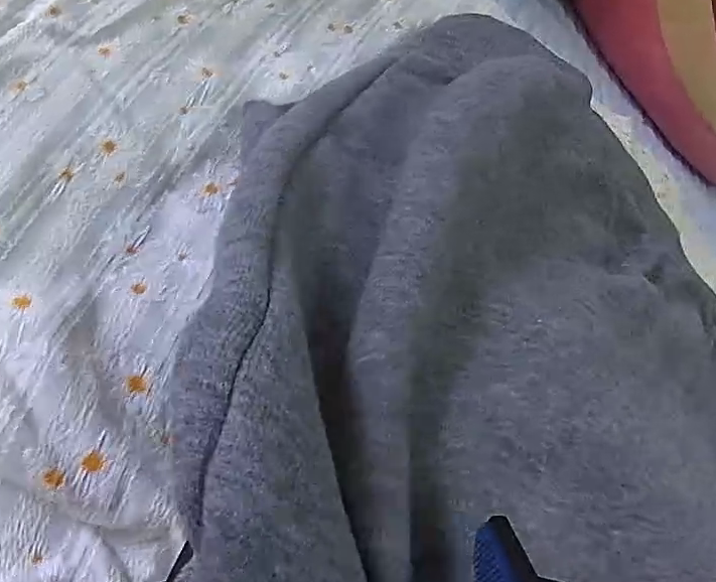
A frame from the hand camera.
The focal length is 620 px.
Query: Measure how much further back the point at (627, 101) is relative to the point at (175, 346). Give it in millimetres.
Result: around 333 mm
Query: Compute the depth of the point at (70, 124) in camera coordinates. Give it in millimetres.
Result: around 180 mm
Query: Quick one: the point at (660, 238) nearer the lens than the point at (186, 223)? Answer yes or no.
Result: no
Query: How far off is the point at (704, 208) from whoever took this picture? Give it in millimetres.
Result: around 534 mm
